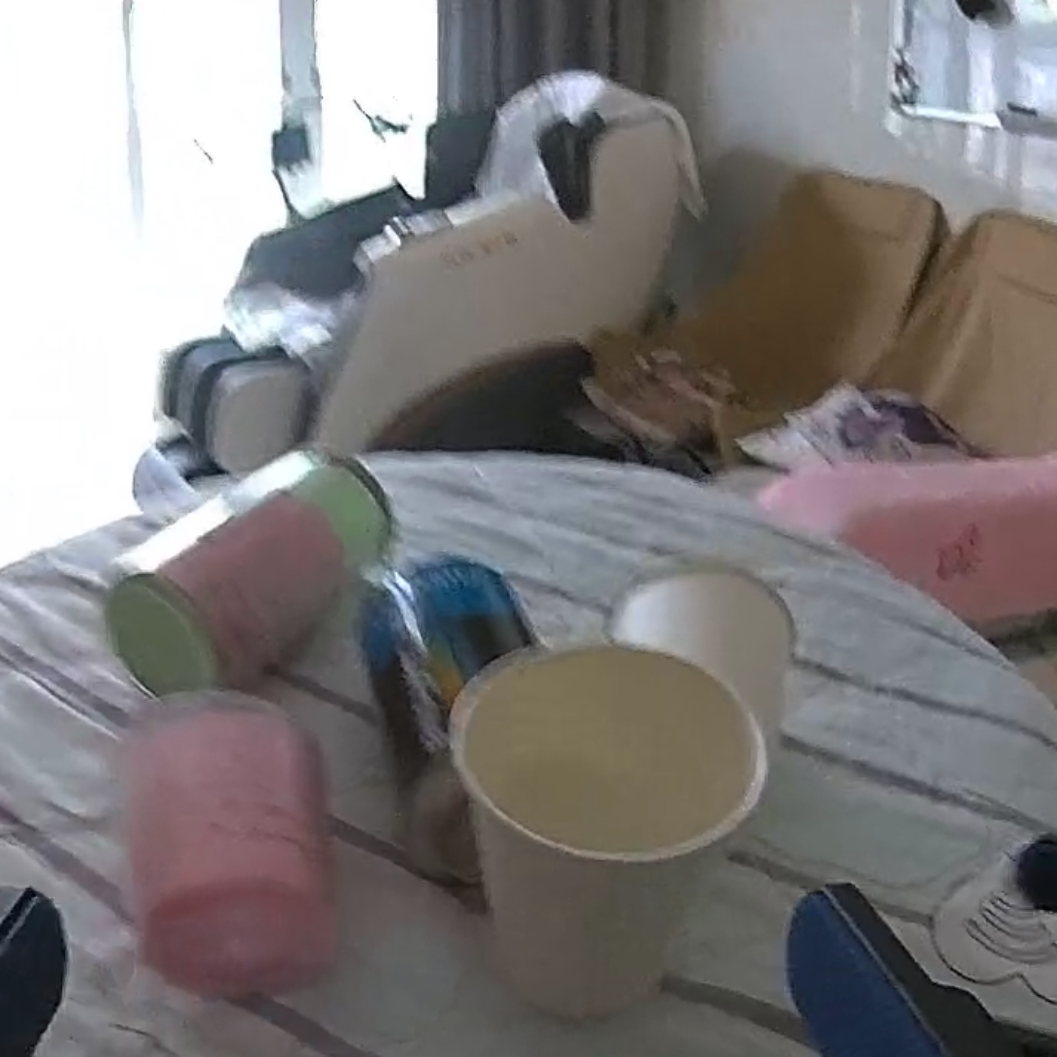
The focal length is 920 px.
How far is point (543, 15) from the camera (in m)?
2.19
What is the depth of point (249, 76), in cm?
237.9
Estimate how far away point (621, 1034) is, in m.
0.23
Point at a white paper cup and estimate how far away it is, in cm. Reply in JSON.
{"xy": [716, 617], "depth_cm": 30.0}
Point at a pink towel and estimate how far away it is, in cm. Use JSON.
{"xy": [996, 537], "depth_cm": 91.0}
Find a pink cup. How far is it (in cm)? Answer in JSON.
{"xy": [230, 845], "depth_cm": 22.3}
